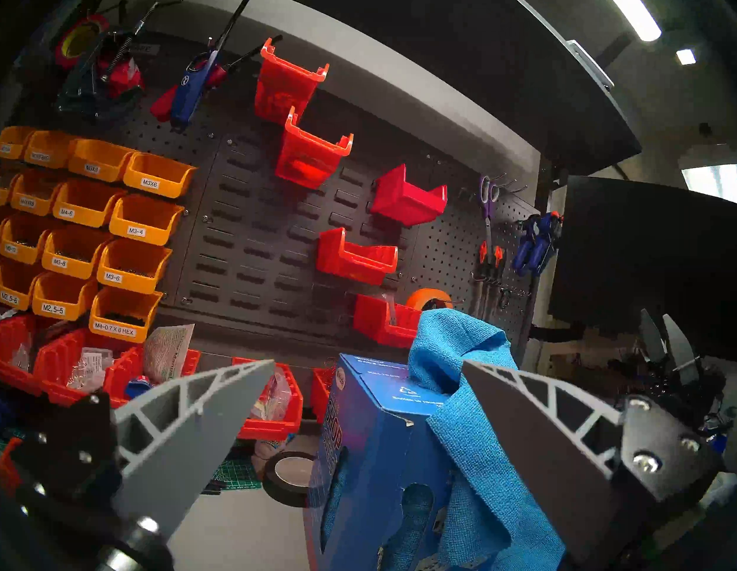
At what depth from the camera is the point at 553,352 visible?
1.097 m

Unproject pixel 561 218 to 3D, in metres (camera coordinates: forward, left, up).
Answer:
(0.722, -0.519, 0.181)

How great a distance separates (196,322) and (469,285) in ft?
2.129

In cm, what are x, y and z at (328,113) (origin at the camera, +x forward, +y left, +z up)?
(57.7, 8.3, 36.4)

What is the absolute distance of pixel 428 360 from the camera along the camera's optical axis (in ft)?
0.986

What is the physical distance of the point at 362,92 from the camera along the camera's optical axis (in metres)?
0.723

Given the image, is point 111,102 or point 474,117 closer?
point 111,102

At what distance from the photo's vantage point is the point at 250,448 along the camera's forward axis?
0.471 metres

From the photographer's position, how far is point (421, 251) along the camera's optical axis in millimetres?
693

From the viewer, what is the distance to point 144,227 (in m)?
0.385

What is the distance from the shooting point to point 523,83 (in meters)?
0.598

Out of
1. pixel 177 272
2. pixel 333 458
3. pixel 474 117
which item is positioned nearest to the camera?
pixel 333 458

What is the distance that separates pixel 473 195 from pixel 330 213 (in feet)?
1.339

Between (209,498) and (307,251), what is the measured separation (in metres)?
0.441

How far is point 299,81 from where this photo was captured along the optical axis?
401mm

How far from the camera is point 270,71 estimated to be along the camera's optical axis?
15.09 inches

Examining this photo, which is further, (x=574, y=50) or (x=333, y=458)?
(x=574, y=50)

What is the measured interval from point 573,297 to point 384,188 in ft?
1.675

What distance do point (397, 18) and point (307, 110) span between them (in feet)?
0.916

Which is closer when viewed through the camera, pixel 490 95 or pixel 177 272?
pixel 177 272

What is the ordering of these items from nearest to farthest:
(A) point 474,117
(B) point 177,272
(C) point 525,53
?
(B) point 177,272, (C) point 525,53, (A) point 474,117

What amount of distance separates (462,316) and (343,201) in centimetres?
37.6

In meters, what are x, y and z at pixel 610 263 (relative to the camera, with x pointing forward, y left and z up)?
(0.586, -0.552, 0.050)
